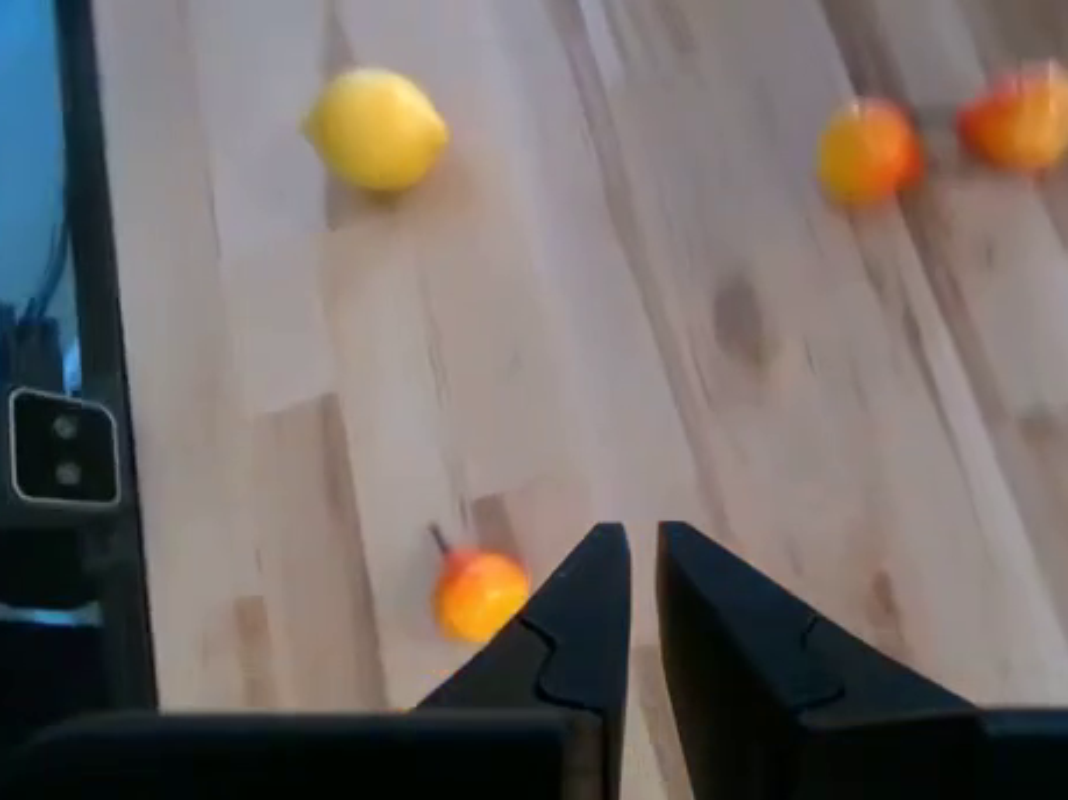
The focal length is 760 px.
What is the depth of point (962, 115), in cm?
25.9
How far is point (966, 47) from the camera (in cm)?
27.0
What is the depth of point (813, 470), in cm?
25.2
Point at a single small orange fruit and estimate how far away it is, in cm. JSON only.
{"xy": [480, 591], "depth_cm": 24.6}
